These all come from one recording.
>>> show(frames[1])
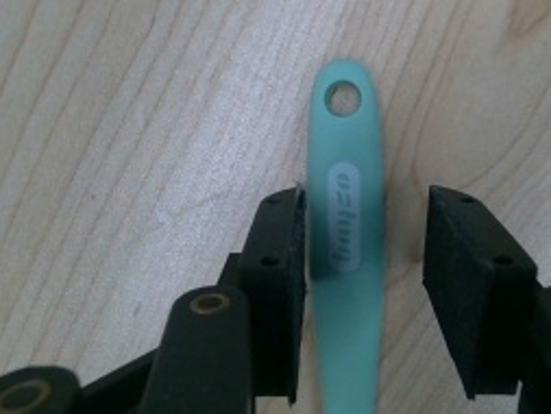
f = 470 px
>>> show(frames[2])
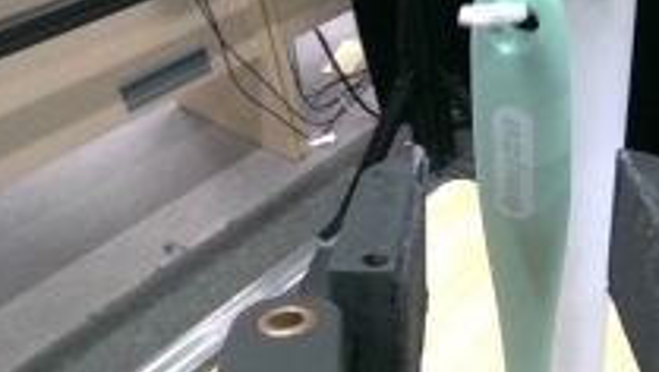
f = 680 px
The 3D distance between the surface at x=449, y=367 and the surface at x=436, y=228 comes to 17.5 centimetres.
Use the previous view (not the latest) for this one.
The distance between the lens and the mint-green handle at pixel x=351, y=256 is 8.9 centimetres.
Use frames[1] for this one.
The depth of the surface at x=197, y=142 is 11.1 centimetres.
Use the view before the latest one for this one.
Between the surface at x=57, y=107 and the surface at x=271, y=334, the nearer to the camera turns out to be the surface at x=271, y=334.
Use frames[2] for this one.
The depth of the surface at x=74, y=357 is 148.9 centimetres.
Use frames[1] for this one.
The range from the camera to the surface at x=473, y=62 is 10.0 centimetres.
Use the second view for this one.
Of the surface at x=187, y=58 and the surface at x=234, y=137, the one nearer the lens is the surface at x=187, y=58.
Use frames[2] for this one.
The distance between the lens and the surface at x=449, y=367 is 55.0 centimetres.
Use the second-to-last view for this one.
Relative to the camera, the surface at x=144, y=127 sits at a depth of 11.2 centimetres.
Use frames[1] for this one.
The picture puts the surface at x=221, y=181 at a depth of 11.1 centimetres.
